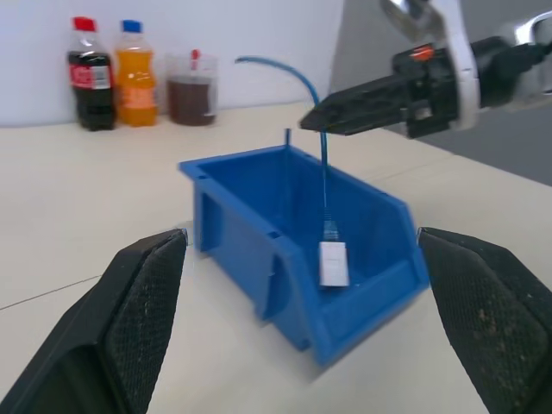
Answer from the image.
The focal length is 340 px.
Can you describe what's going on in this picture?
A black robot gripper hovers above an open blue bin on a pale table, with a thin blue cable and a white connector hanging down, while drink bottles and a clear container of dark liquid stand in the background.
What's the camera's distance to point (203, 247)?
29.4 centimetres
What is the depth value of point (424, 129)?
25.2 centimetres
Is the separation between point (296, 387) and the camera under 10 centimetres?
No
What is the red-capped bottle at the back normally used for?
Holding a soft drink
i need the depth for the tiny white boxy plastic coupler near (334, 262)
26.8 centimetres
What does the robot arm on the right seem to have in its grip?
A thin blue cable
